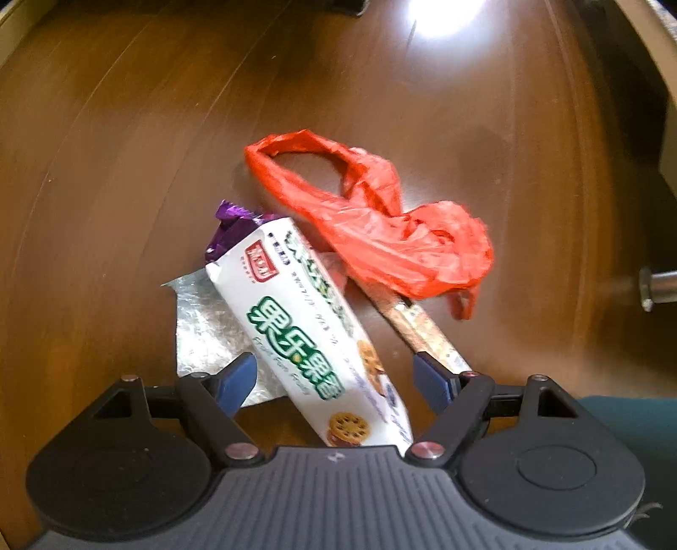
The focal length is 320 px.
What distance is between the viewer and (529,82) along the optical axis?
0.986 ft

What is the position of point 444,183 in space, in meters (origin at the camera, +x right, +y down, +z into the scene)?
(0.094, -0.087, 0.258)

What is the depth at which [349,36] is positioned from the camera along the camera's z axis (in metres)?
0.254

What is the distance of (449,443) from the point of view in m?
0.062

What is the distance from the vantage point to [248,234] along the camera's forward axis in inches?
5.70

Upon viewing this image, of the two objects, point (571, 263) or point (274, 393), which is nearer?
point (274, 393)

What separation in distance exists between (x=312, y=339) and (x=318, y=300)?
1.9 centimetres

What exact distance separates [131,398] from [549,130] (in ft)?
1.496

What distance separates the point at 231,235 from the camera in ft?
0.485

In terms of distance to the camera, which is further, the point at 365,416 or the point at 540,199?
the point at 540,199

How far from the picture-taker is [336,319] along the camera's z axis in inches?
6.29

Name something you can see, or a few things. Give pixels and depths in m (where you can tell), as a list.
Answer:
- brown wooden floor (126, 169): 0.208 m
- long thin paper-wrapped stick (419, 330): 0.236 m
- crumpled silver foil sheet (202, 330): 0.205 m
- crumpled red plastic carrier bag (381, 224): 0.184 m
- dark teal plastic waste bin (626, 415)

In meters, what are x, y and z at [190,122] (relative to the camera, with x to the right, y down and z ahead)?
(-0.123, -0.135, 0.220)

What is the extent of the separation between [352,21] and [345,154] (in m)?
0.192

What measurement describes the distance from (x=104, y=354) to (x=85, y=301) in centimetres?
4.6

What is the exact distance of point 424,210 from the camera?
0.212 metres

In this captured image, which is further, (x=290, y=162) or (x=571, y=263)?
(x=571, y=263)

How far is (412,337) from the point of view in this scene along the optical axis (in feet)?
0.775
